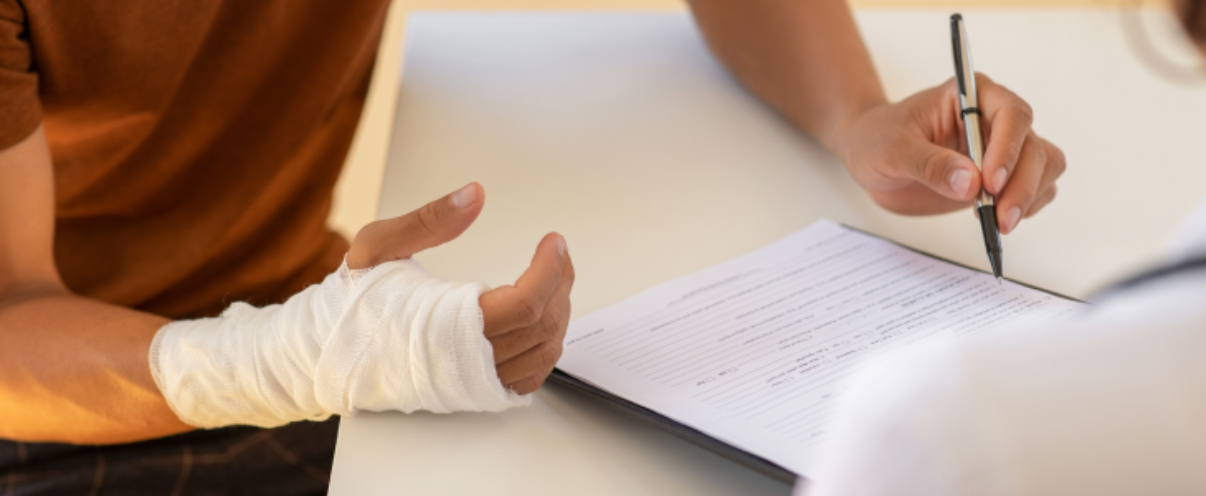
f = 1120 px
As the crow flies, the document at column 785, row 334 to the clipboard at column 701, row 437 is 0.090 m.
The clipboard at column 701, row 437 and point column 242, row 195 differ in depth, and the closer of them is the clipboard at column 701, row 437.
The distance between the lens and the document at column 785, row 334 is 0.590 m.
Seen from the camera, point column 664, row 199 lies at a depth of 0.723 m.
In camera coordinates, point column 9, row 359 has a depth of 0.662 m.
